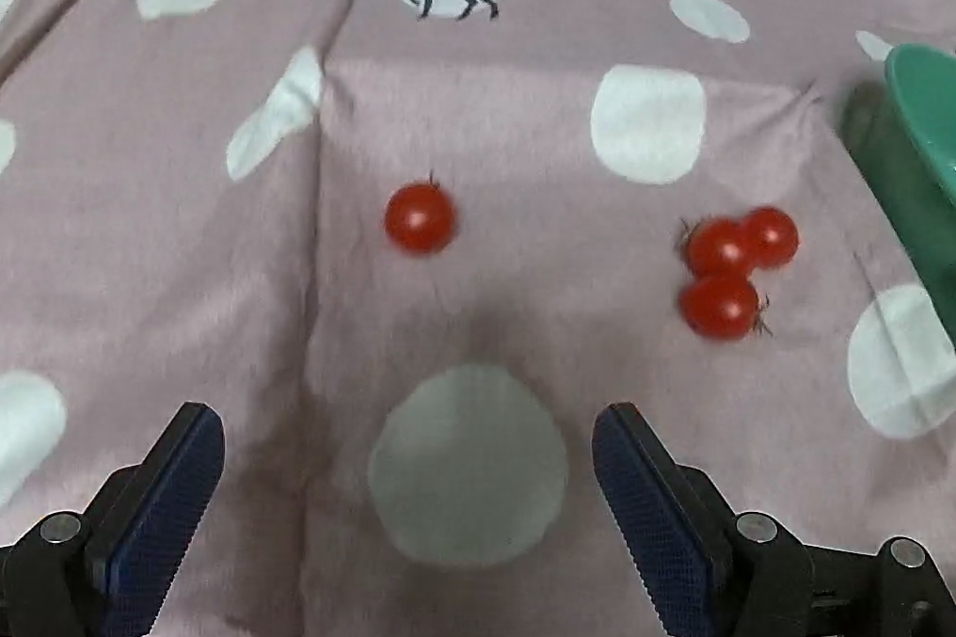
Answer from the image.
Question: If the spotted cloth at (115, 203) had to be moved to sit on the centre marker, should it go right or left?
Answer: Right.

Question: Say the spotted cloth at (115, 203) is blown rightward. Does it drift toward the edge or the middle of the image?
Answer: The middle.

